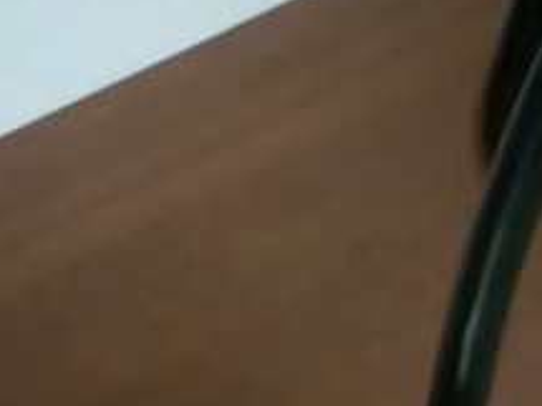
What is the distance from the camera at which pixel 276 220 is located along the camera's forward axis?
0.567 metres

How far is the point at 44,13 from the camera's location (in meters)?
0.586

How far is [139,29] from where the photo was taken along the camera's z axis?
2.131 feet

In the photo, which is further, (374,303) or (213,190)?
(213,190)

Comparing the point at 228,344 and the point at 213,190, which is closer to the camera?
the point at 228,344

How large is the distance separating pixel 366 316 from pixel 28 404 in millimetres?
209

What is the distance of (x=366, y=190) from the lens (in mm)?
581

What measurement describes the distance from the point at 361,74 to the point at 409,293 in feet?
0.667

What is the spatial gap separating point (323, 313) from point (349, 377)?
0.144ft

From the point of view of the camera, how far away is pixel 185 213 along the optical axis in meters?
0.576

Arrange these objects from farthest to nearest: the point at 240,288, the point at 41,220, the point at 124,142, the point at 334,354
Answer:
1. the point at 124,142
2. the point at 41,220
3. the point at 240,288
4. the point at 334,354

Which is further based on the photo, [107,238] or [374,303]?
[107,238]

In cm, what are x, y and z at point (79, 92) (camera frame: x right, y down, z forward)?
(-15.5, -9.0, 65.2)

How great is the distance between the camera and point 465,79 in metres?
0.648

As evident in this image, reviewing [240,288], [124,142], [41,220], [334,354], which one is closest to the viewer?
[334,354]

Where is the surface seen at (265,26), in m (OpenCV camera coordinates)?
(-0.006, -0.150, 0.706)

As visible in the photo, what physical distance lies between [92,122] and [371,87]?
21.6 centimetres

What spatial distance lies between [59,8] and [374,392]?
34.4 cm

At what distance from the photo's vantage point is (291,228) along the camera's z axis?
1.844 ft

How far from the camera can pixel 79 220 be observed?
574mm

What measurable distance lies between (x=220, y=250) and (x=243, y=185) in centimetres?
5.9

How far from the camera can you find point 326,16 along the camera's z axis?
710 mm

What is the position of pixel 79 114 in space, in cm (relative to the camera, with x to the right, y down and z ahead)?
(-15.4, -7.1, 64.7)
